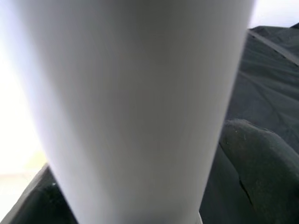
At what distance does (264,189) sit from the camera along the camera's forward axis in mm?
63

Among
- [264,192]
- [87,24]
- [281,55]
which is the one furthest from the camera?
[281,55]

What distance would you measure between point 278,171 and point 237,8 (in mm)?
62

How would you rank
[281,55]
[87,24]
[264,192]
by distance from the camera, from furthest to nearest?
[281,55]
[264,192]
[87,24]

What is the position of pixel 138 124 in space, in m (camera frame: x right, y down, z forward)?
(-0.003, 0.004, 0.052)

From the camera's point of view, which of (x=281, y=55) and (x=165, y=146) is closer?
(x=165, y=146)

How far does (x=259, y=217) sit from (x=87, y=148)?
6.2 cm

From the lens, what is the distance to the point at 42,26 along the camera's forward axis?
0.04 meters

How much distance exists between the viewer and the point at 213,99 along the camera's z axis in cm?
6.3

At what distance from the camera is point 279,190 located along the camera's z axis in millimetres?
59

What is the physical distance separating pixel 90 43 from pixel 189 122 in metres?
0.03

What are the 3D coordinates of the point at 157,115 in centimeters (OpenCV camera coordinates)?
(0.2, 0.2, 5.1)

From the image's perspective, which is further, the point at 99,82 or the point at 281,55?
the point at 281,55

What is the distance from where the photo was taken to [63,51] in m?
0.04

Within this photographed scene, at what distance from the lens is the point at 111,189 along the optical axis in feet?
0.20

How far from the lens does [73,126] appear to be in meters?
0.05

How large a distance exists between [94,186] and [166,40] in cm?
4.9

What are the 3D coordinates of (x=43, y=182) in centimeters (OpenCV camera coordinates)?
(-3.5, 2.4, 6.3)

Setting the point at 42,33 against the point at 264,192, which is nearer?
the point at 42,33

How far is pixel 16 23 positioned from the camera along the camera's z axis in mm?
43

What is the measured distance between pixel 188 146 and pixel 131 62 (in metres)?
0.03

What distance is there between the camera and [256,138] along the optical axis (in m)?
0.07

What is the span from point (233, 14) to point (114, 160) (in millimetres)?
65
